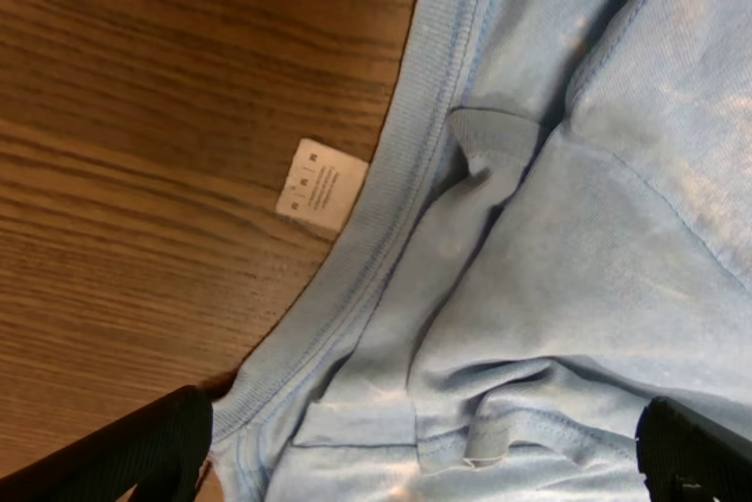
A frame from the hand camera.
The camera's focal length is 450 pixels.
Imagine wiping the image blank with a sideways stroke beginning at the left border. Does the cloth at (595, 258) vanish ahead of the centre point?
No
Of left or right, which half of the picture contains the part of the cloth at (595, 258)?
Right
